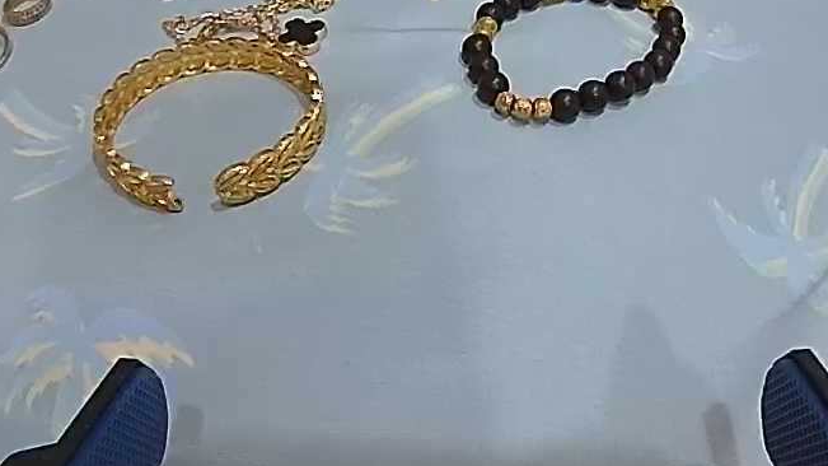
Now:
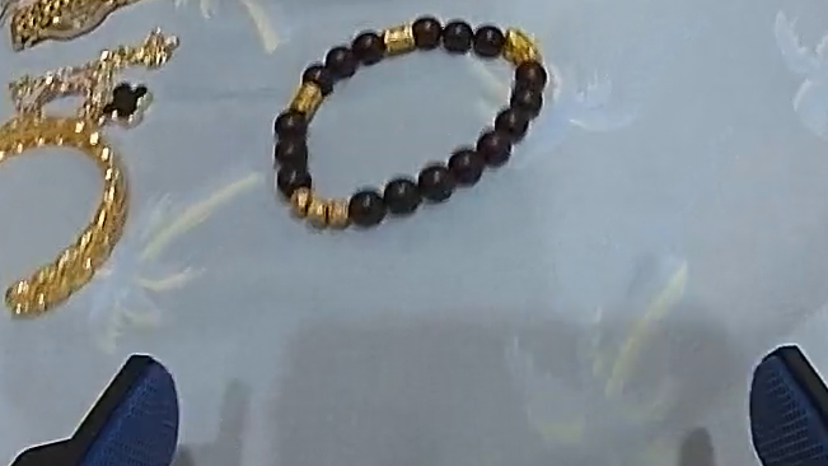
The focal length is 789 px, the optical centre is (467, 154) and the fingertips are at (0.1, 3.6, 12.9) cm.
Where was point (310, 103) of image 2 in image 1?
[491, 31]
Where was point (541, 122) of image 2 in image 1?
[686, 53]
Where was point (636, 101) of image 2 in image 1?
[755, 40]
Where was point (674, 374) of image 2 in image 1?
out of view
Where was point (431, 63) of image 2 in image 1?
[580, 10]
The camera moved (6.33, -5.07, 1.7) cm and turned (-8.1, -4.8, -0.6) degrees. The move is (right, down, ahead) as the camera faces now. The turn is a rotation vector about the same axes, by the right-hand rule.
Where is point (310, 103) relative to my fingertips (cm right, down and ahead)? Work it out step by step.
Same point in image 1: (491, 31)
Lens distortion: small
With the camera's turn undone = (491, 31) rotated by (8.1, 4.8, 0.6) degrees = (561, -87)
Parallax in x = 561 − 310 = 251 px
Pixels from centre = 561 − 467 = 94 px
Depth = (focal length × move right − pixels from centre × move ahead) ÷ parallax = (789 × 6.33 − 94 × 1.7) ÷ 251 = (4994.37 − 159.8) ÷ 251 = 4834.57 ÷ 251 = 19.3 cm
Right of the camera = (x − centre x) × depth ÷ focal length = (310 − 467) × 19.3 ÷ 789 = -3.8 cm
Down from the camera = (y − centre y) × depth ÷ focal length = (103 − 154) × 19.3 ÷ 789 = -1.2 cm
From the fingertips = (right, down, depth) − fingertips = (-3.8, -1.2, 19.3) − (0.1, 3.6, 12.9) = (-3.9, -4.8, 6.4) cm
If I closed now, would that point be between the fingertips? no
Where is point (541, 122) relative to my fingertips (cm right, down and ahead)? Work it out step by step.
Same point in image 1: (686, 53)
Lens distortion: small
With the camera's turn undone = (686, 53) rotated by (8.1, 4.8, 0.6) degrees = (768, -65)
Parallax in x = 768 − 541 = 227 px
Pixels from centre = 768 − 467 = 301 px
Depth = (focal length × move right − pixels from centre × move ahead) ÷ parallax = (789 × 6.33 − 301 × 1.7) ÷ 227 = (4994.37 − 511.7) ÷ 227 = 4482.67 ÷ 227 = 19.7 cm
Right of the camera = (x − centre x) × depth ÷ focal length = (541 − 467) × 19.7 ÷ 789 = 1.8 cm
Down from the camera = (y − centre y) × depth ÷ focal length = (122 − 154) × 19.7 ÷ 789 = -0.8 cm
From the fingertips = (right, down, depth) − fingertips = (1.8, -0.8, 19.7) − (0.1, 3.6, 12.9) = (1.7, -4.4, 6.8) cm
If I closed now, would that point be between the fingertips? no
